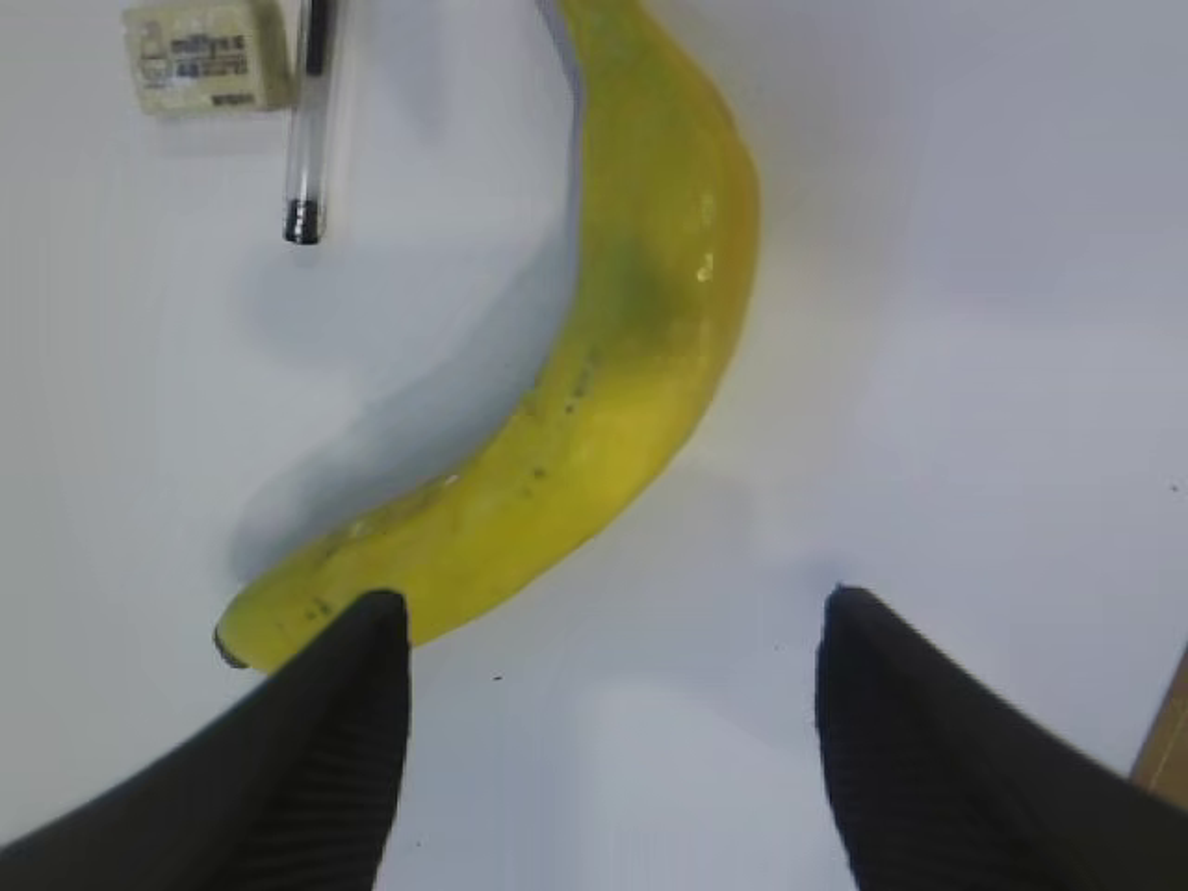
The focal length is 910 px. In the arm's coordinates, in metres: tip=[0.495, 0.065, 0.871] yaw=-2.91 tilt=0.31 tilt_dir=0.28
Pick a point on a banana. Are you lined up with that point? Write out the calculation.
Banana: pixel (613, 353)
Where the gripper would land: (743, 404)
Offset right in the image ≈ -0.018 m
Offset up in the image ≈ 0.022 m
Image right, in the arm's axes = (cos(yaw), sin(yaw)) = (cos(-2.91), sin(-2.91)) = (-0.973, -0.230)
Image up, in the arm's axes = (-sin(yaw), cos(yaw)) = (0.230, -0.973)
Move = offset right · image right + offset up · image up = -0.018 · (-0.973, -0.230) + 0.022 · (0.230, -0.973) = (0.023, -0.017) m
Target = tip + move = (0.495, 0.065) + (0.023, -0.017) = (0.518, 0.048) m
Distance to move = √(0.023² + (-0.017)²) = 0.029 m
Lined up (within 0.02 m)? 0.029 ≥ 0.02, so no
